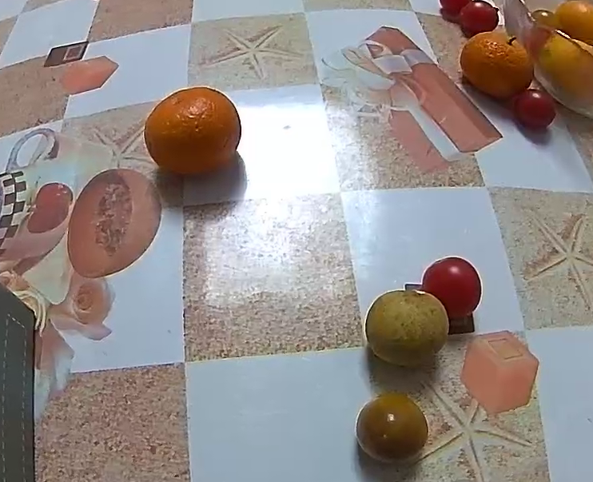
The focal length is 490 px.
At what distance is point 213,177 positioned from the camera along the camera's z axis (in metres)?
0.205

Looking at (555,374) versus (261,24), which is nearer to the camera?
(555,374)

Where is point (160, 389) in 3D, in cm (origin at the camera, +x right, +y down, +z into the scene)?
(-4.7, 5.0, 16.0)

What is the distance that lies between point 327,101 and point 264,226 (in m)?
0.075

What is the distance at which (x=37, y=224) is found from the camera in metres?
0.196

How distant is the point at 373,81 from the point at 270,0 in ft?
0.304

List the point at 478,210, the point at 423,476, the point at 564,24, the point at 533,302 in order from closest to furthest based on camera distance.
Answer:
the point at 423,476 < the point at 533,302 < the point at 478,210 < the point at 564,24

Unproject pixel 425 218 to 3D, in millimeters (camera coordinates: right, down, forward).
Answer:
(52, -10, 195)

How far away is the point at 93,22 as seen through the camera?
271 millimetres

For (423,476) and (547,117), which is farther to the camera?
(547,117)

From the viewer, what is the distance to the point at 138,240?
0.623 ft

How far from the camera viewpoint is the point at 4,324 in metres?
0.146

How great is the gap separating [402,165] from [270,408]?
0.116 meters

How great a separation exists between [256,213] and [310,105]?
0.064m

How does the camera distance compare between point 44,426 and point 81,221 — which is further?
point 81,221

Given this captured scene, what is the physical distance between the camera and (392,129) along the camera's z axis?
8.59 inches

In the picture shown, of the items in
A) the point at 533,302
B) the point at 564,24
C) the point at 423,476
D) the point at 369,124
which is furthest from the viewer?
the point at 564,24

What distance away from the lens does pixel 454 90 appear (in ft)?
0.766

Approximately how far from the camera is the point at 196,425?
0.154 meters

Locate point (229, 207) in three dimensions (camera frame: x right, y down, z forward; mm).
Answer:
(-26, -14, 197)

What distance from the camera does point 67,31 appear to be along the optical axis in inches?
10.59

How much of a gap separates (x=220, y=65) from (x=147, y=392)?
16.5 centimetres

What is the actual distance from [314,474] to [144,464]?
0.190 feet
